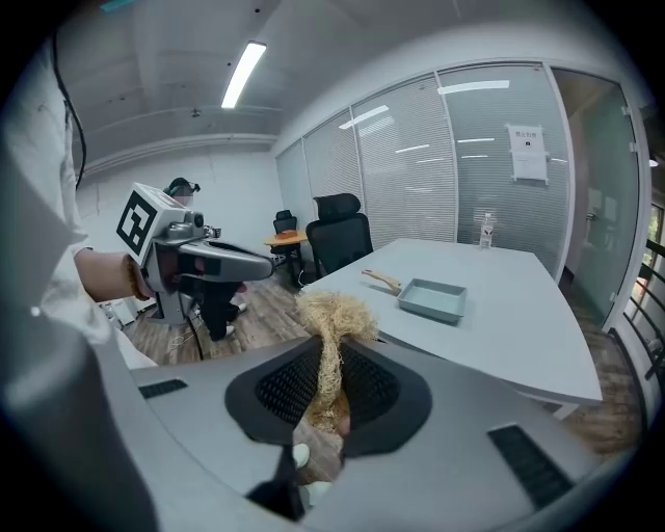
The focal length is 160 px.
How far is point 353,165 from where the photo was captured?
173.7 centimetres

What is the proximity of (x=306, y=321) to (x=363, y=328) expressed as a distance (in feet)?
0.14

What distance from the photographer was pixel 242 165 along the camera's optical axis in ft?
8.18

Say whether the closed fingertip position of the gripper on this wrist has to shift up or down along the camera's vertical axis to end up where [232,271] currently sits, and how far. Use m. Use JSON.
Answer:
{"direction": "up", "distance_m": 0.044}

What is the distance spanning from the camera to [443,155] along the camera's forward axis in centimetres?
107.3

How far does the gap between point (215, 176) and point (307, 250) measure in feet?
7.27

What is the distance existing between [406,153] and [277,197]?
8.492ft

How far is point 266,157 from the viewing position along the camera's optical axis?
274.7 cm

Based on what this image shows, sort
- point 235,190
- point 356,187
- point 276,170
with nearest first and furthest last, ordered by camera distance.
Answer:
point 356,187 < point 235,190 < point 276,170

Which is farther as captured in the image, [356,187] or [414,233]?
[356,187]

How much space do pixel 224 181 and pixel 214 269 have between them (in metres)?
3.30

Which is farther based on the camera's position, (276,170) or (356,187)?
(276,170)

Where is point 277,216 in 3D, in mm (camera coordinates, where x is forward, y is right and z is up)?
(2857, -1109, 890)

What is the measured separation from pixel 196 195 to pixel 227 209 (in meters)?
0.60

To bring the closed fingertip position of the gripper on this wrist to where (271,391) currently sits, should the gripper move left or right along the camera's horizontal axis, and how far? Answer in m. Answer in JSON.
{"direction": "left", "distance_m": 0.021}

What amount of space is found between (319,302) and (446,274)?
646 millimetres

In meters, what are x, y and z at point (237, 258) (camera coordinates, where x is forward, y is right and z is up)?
(0.136, -0.094, 0.004)

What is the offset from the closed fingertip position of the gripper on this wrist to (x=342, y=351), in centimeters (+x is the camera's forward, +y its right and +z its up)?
(-0.6, 1.2, -0.9)

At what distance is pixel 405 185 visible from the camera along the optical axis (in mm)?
1428

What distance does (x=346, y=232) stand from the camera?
0.94 meters

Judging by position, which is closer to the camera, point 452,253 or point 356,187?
point 452,253

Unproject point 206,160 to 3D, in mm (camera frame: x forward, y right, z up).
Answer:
(2054, -2335, 1850)

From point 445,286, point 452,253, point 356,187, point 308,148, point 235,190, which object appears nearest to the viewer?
point 445,286

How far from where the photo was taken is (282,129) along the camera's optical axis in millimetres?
2332

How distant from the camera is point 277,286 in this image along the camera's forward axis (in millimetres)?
2226

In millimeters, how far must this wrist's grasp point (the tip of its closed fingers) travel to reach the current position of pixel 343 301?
29

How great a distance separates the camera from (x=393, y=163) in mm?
1425
